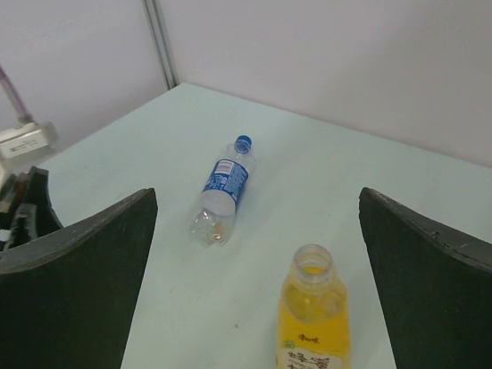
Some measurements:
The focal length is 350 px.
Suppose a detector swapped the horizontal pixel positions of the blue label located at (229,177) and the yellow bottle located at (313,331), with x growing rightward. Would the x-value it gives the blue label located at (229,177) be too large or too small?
Too large.
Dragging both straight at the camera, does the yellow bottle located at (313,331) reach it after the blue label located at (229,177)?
No.
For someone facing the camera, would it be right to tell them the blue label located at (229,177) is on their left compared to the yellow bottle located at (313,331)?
No.
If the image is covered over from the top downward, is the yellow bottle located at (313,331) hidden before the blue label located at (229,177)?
No.
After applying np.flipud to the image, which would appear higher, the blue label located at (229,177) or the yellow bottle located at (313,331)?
The yellow bottle.
